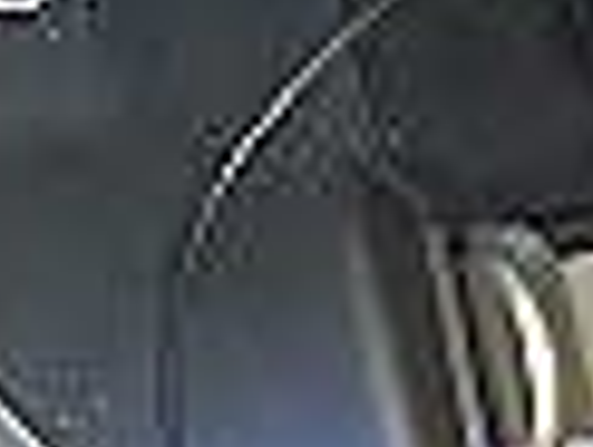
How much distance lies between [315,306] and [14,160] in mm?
160

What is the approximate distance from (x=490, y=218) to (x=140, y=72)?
0.211 m

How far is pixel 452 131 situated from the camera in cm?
51.9

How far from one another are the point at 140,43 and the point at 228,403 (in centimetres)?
19.0

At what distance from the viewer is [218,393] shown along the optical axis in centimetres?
41.3

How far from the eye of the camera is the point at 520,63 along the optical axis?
553 mm

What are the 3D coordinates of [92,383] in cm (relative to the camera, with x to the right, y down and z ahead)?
(-9.1, 7.2, 40.4)

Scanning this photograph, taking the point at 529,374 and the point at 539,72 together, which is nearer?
the point at 529,374

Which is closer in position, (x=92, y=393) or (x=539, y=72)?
(x=92, y=393)

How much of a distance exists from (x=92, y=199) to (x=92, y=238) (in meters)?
0.019

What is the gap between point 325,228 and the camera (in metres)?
0.449

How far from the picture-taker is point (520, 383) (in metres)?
0.381

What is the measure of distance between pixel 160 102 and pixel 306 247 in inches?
4.17

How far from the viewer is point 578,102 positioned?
1.807ft

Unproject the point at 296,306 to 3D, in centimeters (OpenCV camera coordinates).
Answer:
(0.1, 4.1, 43.3)

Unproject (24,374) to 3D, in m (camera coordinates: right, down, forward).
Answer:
(-0.120, 0.067, 0.400)

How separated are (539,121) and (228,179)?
21.7cm

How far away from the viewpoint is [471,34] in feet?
1.822

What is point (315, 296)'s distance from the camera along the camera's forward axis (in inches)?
17.18

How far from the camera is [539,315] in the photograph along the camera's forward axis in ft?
1.187
